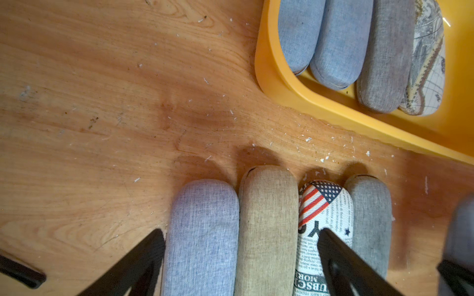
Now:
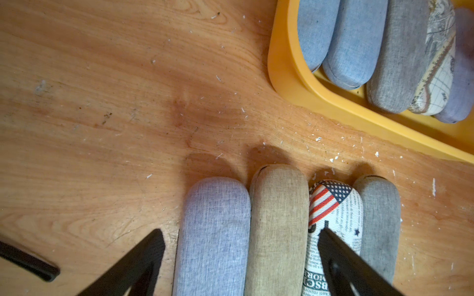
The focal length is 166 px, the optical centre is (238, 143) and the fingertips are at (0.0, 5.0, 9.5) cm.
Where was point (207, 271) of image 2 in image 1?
[195, 274]
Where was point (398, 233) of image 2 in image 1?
[389, 232]
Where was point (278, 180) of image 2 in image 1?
[266, 181]
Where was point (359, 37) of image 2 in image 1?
[344, 38]
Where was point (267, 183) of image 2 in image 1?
[255, 185]
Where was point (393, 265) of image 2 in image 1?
[385, 264]
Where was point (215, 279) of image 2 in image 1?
[203, 282]
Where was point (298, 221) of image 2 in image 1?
[287, 221]
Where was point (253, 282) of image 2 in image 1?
[242, 284]
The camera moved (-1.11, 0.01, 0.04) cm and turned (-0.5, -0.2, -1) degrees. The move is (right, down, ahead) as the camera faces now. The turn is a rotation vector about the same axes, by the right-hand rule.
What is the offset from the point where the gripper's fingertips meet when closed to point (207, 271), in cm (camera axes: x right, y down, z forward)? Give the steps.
Same point in image 1: (195, 274)
Lens distortion: small
Without the rotation = (195, 274) rotated by (0.5, 0.2, 1) degrees = (194, 271)
Shift in x = 194 - 207 = -13 px
Pixels from centre = 194 - 238 = -44 px
Depth = (focal length * move right - pixels from centre * move ahead) / shift = (166 * (-1.11) - (-44) * 0.04) / (-13) = (-184.26 - (-1.76)) / (-13) = -182.5 / (-13) = 14.0 cm
Right of the camera ~ -2.6 cm
Down from the camera ~ 10.1 cm
From the fingertips = (right, down, depth) - fingertips = (-2.6, 10.1, 14.0) - (0.0, 5.0, 9.5) = (-2.6, 5.1, 4.5) cm
Between the fingers? no
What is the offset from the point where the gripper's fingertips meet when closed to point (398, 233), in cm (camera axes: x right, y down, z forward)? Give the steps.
Same point in image 1: (389, 232)
Lens distortion: small
Without the rotation = (389, 232) rotated by (0.5, 0.2, 1) degrees = (388, 233)
Shift in x = 388 - 398 = -10 px
Pixels from centre = 388 - 238 = 150 px
Depth = (focal length * move right - pixels from centre * move ahead) / shift = (166 * (-1.11) - 150 * 0.04) / (-10) = (-184.26 - 6) / (-10) = -190.26 / (-10) = 19.0 cm
Right of the camera ~ 18.3 cm
Down from the camera ~ 9.7 cm
From the fingertips = (right, down, depth) - fingertips = (18.3, 9.7, 19.0) - (0.0, 5.0, 9.5) = (18.3, 4.7, 9.5) cm
Between the fingers? no
